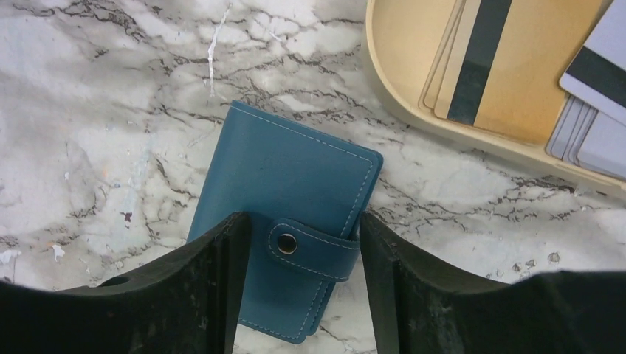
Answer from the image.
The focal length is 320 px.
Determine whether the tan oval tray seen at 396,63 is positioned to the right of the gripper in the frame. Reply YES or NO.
YES.
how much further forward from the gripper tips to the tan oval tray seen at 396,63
52 mm.
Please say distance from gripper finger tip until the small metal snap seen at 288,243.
13 mm.
